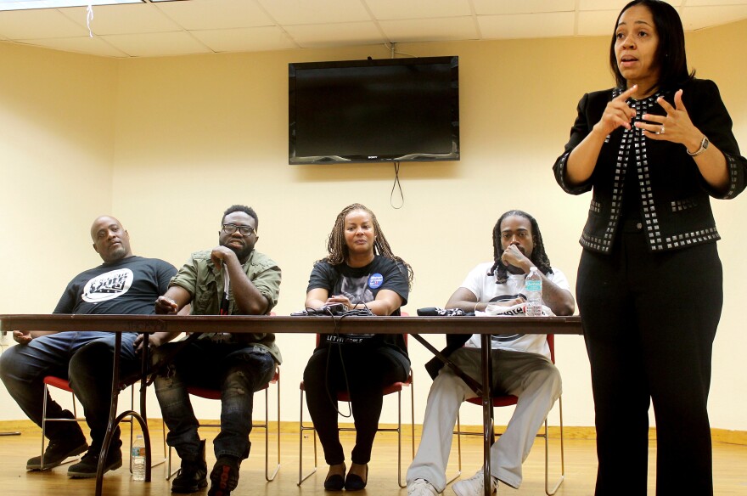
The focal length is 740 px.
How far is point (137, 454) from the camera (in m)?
3.201
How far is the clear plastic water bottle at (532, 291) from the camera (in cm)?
274.2
